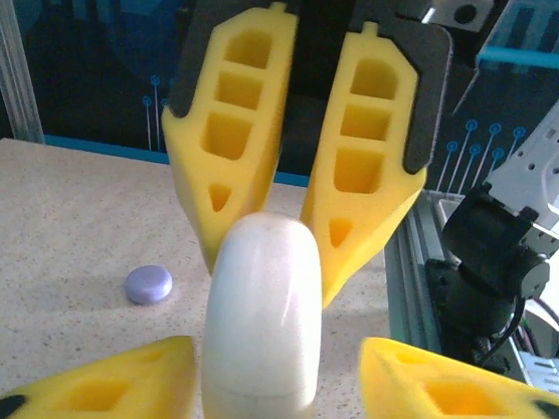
Q: Range to the case at <260, 315> in centimetres? Number only.
A: 6.1
Q: What is the distance between the camera and the spot at pixel <498, 408> in centimetres? Number only.
A: 6.2
Q: The spot at pixel <522, 272> vs the spot at pixel <404, 119>, which is nearer the lens?
A: spot at pixel <404, 119>
Q: What depth would a depth sensor at the camera report for the spot at pixel <35, 85> in centimetres? Number only.
A: 73.0
Q: Based on this photo, what's the distance between the spot at pixel <498, 408> and the case at <260, 315> in centimetres? Number only.
A: 4.1
Q: Depth estimate for the spot at pixel <509, 118>, please. Answer in centimetres. Number only.
A: 61.0
